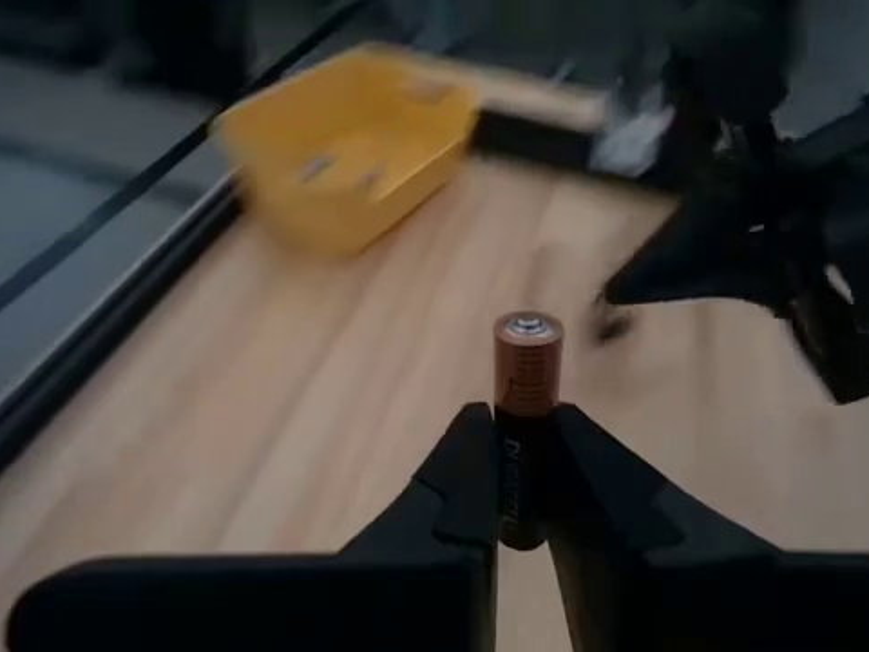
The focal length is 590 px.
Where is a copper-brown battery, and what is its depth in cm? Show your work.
Pixel: (525, 392)
Endpoints: (528, 312), (528, 547)
Apparent size = 547 − 312 = 235 px
Physical size ≈ 4.1 cm
Depth = focal length × physical size ÷ apparent size = 590 × 4.1 ÷ 235 = 10.3 cm
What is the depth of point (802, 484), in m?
0.367
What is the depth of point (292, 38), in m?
2.518
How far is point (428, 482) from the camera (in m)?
0.074
